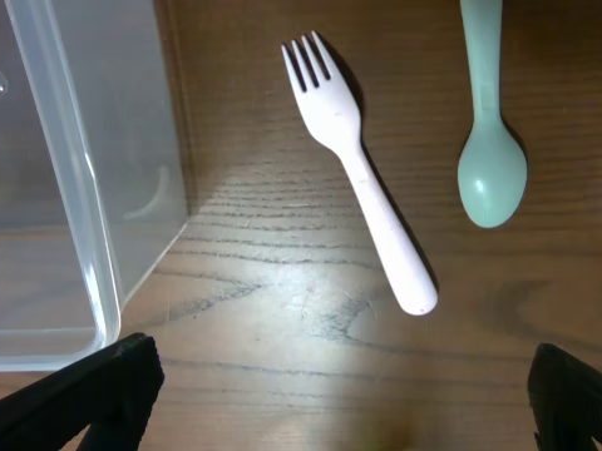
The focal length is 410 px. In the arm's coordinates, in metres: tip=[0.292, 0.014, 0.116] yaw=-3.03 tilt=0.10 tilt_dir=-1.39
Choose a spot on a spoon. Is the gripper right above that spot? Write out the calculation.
Spoon: pixel (491, 173)
Spot straight below the gripper: (341, 210)
Offset right in the picture ≈ 0.073 m
Offset up in the picture ≈ 0.023 m
Picture right, in the arm's axes = (cos(yaw), sin(yaw)) = (cos(-3.03), sin(-3.03)) = (-0.994, -0.111)
Picture up, in the arm's axes = (-sin(yaw), cos(yaw)) = (0.111, -0.994)
Move = offset right * picture right + offset up * picture up = 0.073 * (-0.994, -0.111) + 0.023 * (0.111, -0.994) = (-0.070, -0.031) m
Target = tip + move = (0.292, 0.014) + (-0.070, -0.031) = (0.222, -0.017) m
Length of the move = sqrt((-0.070)^2 + (-0.031)^2) = 0.077 m
Lined up (within 0.02 m)? 0.077 >= 0.02, so no
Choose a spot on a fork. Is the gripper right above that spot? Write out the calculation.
Fork: pixel (326, 104)
Spot straight below the gripper: (341, 210)
Offset right in the picture ≈ -0.007 m
Offset up in the picture ≈ 0.055 m
Picture right, in the arm's axes = (cos(yaw), sin(yaw)) = (cos(-3.03), sin(-3.03)) = (-0.994, -0.111)
Picture up, in the arm's axes = (-sin(yaw), cos(yaw)) = (0.111, -0.994)
Move = offset right * picture right + offset up * picture up = -0.007 * (-0.994, -0.111) + 0.055 * (0.111, -0.994) = (0.013, -0.054) m
Target = tip + move = (0.292, 0.014) + (0.013, -0.054) = (0.305, -0.040) m
Length of the move = sqrt(0.013^2 + (-0.054)^2) = 0.056 m
Lined up (within 0.02 m)? 0.056 >= 0.02, so no
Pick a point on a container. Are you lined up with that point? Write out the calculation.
Container: pixel (50, 296)
Spot straight below the gripper: (341, 210)
Offset right in the picture ≈ -0.172 m
Offset up in the picture ≈ -0.055 m
Picture right, in the arm's axes = (cos(yaw), sin(yaw)) = (cos(-3.03), sin(-3.03)) = (-0.994, -0.111)
Picture up, in the arm's axes = (-sin(yaw), cos(yaw)) = (0.111, -0.994)
Move = offset right * picture right + offset up * picture up = -0.172 * (-0.994, -0.111) + (-0.055) * (0.111, -0.994) = (0.165, 0.074) m
Target = tip + move = (0.292, 0.014) + (0.165, 0.074) = (0.457, 0.088) m
Length of the move = sqrt(0.165^2 + 0.074^2) = 0.181 m
Lined up (within 0.02 m)? 0.181 >= 0.02, so no
